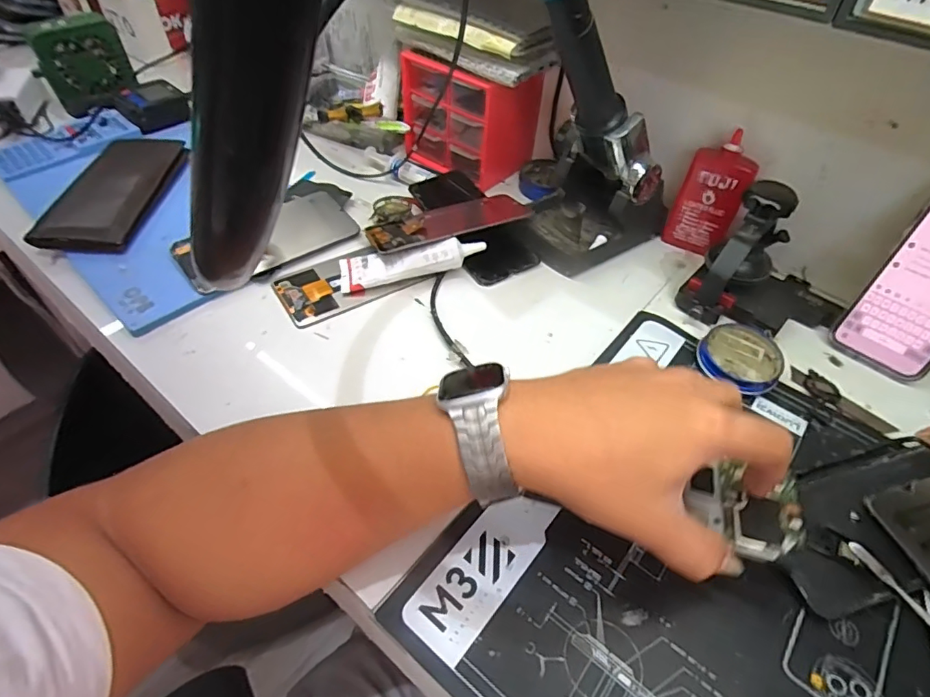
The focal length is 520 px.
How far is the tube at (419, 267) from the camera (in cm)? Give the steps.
Opposite edges: (340, 278), (485, 244)
Actual size parallel to the image plane ≈ 14.0 cm
Size in pixels = √((485 - 340)² + (278 - 244)²) = 149 px
Depth = focal length · actual size / size in pixels = 520 · 14.0 / 149 = 48.9 cm
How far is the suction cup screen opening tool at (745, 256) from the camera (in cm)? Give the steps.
Opposite edges: (677, 307), (840, 307)
Actual size parallel to the image plane ≈ 14.0 cm
Size in pixels = 840 - 677 = 163 px
Depth = focal length · actual size / size in pixels = 520 · 14.0 / 163 = 44.7 cm
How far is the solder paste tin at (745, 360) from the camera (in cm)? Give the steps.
Opposite edges: (701, 338), (779, 378)
Actual size parallel to the image plane ≈ 7.3 cm
Size in pixels = √((779 - 701)² + (378 - 338)²) = 88 px
Depth = focal length · actual size / size in pixels = 520 · 7.3 / 88 = 43.1 cm
